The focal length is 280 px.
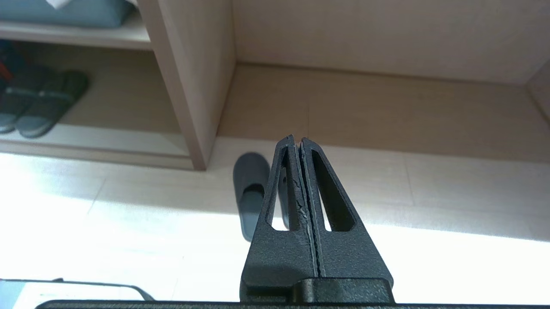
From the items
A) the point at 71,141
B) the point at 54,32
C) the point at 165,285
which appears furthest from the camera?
the point at 71,141

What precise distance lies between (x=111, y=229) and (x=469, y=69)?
4.347 feet

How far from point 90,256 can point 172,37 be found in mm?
573

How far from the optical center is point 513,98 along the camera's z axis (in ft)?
3.408

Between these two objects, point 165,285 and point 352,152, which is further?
point 352,152

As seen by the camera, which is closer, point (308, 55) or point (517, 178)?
point (517, 178)

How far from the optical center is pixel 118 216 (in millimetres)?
745

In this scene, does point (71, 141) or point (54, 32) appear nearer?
point (54, 32)

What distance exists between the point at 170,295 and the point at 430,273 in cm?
62.6

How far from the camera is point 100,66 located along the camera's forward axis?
0.966 metres

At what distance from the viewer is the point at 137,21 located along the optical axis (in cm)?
51.9

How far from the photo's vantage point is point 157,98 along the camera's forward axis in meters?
0.889

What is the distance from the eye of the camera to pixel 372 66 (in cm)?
107.6

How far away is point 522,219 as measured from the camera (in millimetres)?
769

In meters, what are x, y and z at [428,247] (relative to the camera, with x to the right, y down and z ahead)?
(0.399, 0.244, 0.719)

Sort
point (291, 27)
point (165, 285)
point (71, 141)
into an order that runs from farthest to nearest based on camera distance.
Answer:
point (291, 27)
point (71, 141)
point (165, 285)

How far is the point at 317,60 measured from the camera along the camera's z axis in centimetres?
108.2

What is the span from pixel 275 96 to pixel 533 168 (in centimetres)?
87.1

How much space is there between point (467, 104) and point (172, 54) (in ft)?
3.385

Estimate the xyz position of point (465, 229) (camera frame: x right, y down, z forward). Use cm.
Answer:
(51.7, 20.5, 74.8)

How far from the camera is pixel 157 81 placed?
3.055 feet

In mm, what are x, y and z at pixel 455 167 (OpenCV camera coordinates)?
(561, 38, 861)

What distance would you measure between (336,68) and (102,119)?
0.846m
